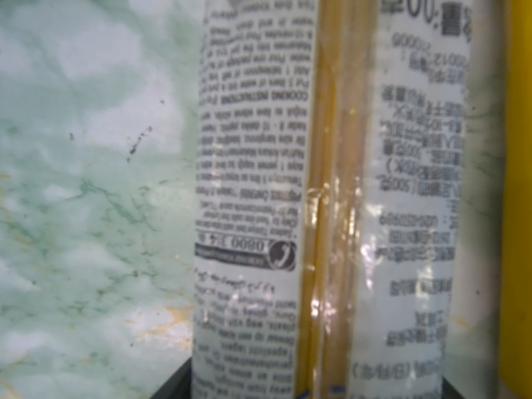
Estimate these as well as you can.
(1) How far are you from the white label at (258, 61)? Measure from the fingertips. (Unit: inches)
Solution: The white label at (258, 61) is 3.7 inches away.
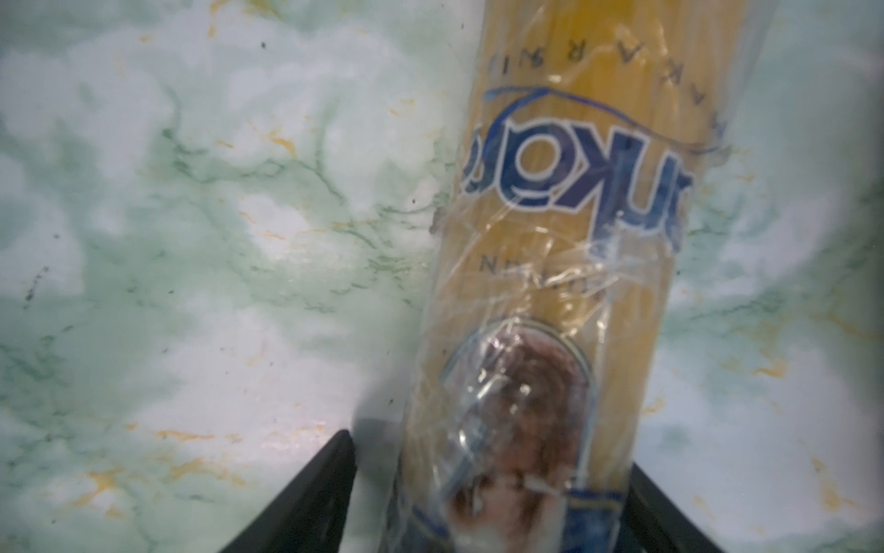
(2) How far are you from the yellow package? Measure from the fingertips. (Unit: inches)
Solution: The yellow package is 3.7 inches away.
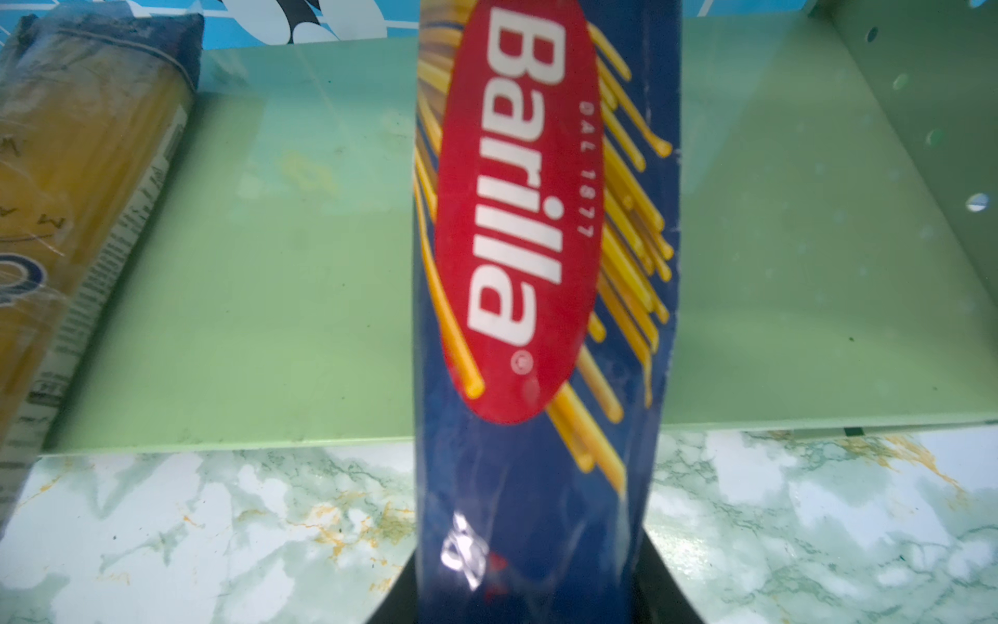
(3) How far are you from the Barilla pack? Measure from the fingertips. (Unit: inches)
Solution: The Barilla pack is 3.1 inches away.
